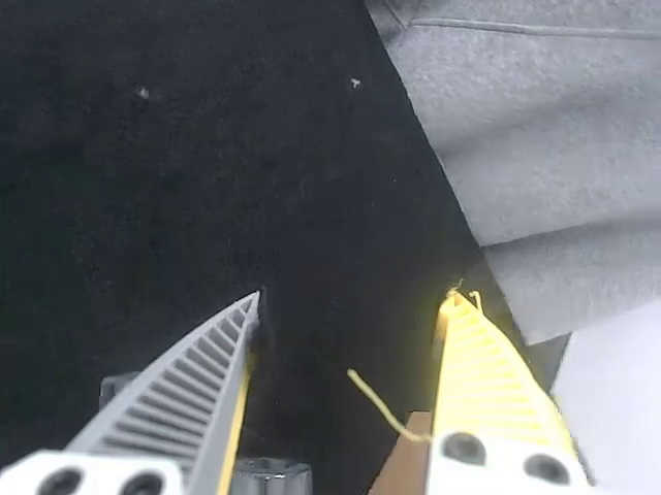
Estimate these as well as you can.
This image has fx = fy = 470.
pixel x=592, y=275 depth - 44.5 cm.
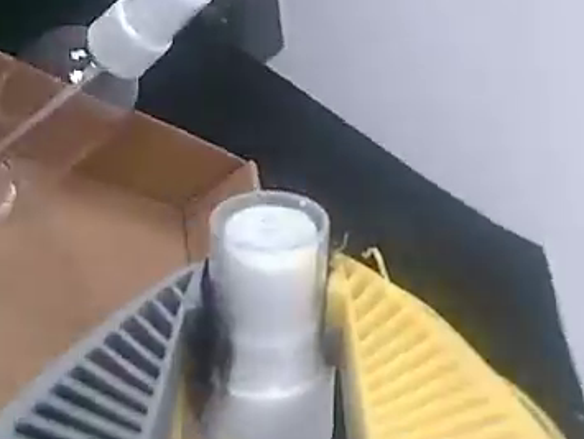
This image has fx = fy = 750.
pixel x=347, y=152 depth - 58.1 cm.
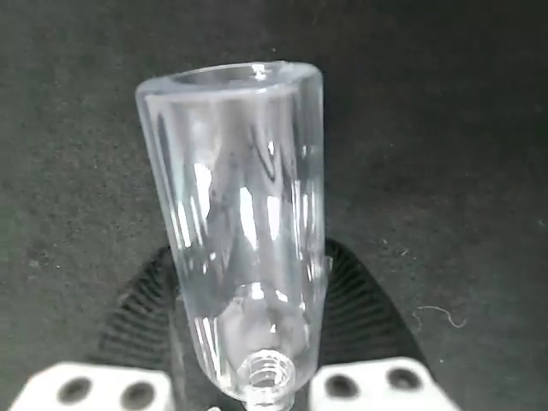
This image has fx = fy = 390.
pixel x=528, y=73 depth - 10.6 cm.
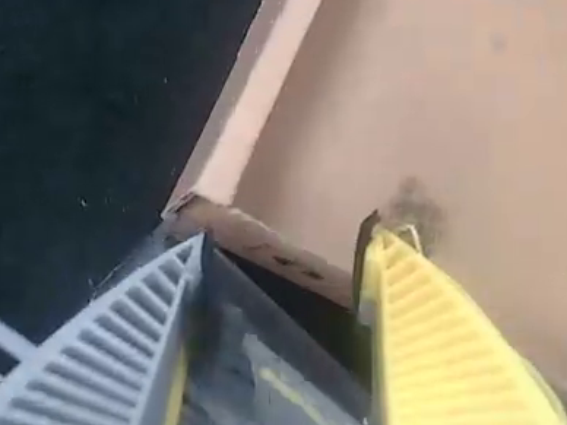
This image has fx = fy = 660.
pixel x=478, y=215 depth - 22.1 cm.
